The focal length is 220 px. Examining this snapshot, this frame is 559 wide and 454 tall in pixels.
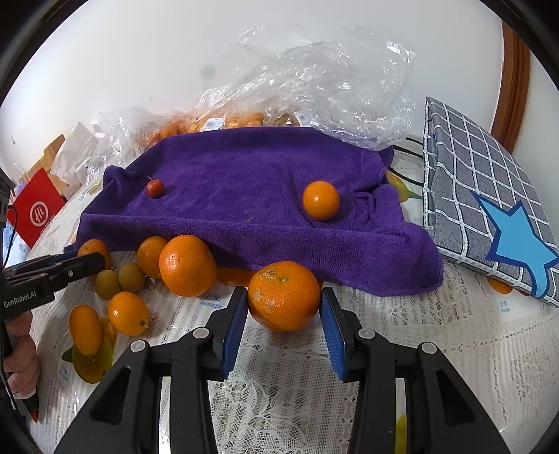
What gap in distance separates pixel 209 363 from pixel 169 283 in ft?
0.252

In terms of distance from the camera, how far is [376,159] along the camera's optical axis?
20.1 cm

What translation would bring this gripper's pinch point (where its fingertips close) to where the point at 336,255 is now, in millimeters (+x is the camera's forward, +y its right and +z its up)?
(4, 32, 25)

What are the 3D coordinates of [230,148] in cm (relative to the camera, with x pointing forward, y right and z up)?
(29.8, -8.1, 13.4)

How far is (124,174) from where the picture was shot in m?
0.228

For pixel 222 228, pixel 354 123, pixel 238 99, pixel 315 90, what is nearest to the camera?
pixel 222 228

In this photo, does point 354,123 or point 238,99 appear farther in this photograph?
point 238,99

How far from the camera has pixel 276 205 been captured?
203mm

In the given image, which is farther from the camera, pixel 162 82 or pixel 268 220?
pixel 162 82

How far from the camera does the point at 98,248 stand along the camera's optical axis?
14.8cm

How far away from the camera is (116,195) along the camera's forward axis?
0.715ft

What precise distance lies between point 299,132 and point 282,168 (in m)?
0.071

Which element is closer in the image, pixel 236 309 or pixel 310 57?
pixel 236 309

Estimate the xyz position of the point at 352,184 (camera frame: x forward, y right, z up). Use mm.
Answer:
(210, 71, 54)

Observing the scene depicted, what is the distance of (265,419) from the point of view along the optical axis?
0.283 ft

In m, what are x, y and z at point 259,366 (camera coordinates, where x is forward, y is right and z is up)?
(0.110, -0.014, -0.076)

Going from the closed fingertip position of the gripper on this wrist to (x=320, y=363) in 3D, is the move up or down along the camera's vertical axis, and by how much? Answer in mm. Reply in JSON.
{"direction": "down", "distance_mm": 37}

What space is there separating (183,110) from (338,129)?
0.405 metres

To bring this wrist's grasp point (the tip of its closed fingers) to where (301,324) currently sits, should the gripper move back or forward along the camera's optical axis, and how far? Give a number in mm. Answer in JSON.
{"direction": "back", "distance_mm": 28}

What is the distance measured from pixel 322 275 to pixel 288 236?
3.7 centimetres

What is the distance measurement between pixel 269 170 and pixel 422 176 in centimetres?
20.9

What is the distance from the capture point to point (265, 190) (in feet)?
0.725

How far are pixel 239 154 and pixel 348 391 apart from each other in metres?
0.304

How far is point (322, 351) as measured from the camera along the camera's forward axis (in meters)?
0.114

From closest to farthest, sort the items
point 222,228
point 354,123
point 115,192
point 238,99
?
point 222,228 → point 115,192 → point 354,123 → point 238,99

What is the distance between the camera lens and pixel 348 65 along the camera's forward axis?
0.194 meters

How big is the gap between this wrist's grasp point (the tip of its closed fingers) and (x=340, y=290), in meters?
0.041
